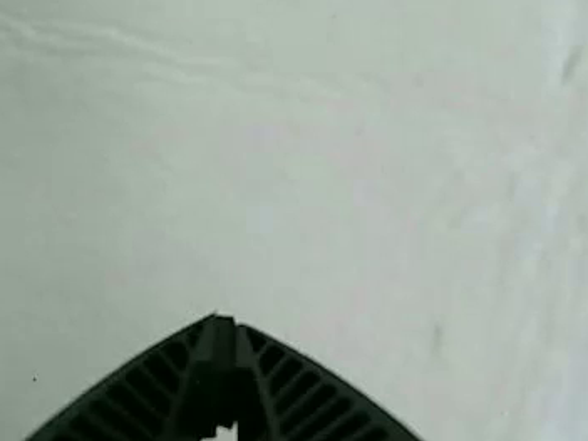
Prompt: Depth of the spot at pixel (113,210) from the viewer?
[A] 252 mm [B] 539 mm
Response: [A] 252 mm

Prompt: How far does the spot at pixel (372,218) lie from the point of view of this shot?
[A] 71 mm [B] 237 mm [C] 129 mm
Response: [B] 237 mm

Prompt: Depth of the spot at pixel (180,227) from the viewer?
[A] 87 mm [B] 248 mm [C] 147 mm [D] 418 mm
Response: [B] 248 mm

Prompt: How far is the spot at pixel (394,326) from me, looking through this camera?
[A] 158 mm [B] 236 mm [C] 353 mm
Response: [B] 236 mm

